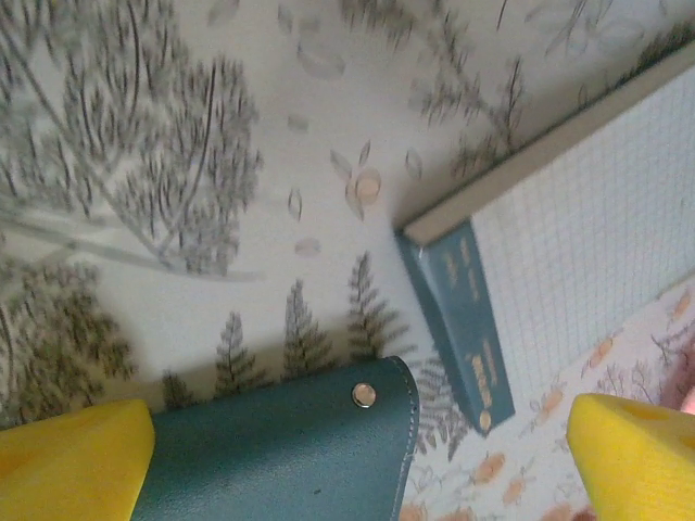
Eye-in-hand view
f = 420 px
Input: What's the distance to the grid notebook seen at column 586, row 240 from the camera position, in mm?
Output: 138mm
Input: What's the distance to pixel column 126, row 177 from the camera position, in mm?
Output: 83mm
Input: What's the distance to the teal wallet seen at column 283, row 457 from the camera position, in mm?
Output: 105mm
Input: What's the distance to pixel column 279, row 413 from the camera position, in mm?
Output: 108mm
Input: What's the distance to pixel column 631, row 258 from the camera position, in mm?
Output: 156mm
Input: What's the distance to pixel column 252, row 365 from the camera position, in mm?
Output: 114mm
